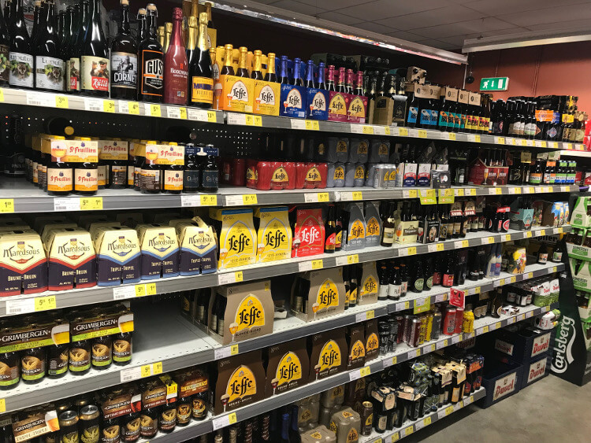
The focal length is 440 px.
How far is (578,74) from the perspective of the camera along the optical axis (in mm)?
5613

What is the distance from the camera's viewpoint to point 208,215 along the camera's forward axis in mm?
2396

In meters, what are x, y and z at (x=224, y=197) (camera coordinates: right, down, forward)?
(-0.34, -0.12, 2.13)

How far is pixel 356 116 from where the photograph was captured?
271cm

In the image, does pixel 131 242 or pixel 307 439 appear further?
pixel 307 439

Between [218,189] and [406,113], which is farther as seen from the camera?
[406,113]

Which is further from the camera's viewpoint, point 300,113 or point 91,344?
point 300,113

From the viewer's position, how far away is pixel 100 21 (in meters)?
1.89

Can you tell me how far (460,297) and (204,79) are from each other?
2452 mm

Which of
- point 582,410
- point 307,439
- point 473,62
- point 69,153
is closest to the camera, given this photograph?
point 69,153

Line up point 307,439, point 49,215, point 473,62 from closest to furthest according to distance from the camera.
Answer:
point 49,215 → point 307,439 → point 473,62

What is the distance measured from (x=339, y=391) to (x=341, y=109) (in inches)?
73.8

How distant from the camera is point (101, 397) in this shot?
2051 millimetres

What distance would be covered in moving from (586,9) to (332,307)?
4.12 metres

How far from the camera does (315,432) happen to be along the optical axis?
276 cm

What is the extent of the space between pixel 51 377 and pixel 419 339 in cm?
245

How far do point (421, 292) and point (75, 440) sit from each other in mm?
2430

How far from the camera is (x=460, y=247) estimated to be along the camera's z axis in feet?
11.2

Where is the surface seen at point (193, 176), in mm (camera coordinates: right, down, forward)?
(-476, -210, 2062)

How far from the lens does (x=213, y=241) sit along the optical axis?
2162mm

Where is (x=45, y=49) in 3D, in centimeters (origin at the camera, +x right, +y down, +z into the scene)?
(-105, -72, 185)

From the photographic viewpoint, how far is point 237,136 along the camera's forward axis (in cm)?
290

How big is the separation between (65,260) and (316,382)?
1.65 metres
